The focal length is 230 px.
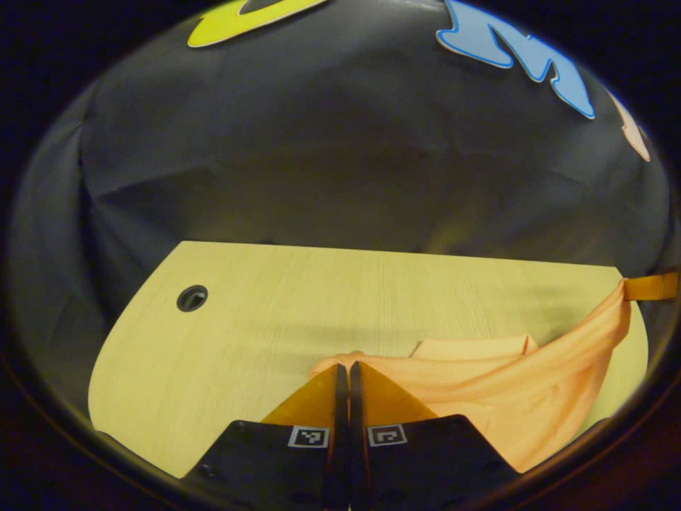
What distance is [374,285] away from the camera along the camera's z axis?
1.111 ft

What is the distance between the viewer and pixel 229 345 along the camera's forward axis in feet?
0.866

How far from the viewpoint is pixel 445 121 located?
0.215 m

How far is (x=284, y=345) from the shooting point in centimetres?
26.2

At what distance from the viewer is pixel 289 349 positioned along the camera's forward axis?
0.258m

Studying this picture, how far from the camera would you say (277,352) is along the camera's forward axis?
0.254 meters
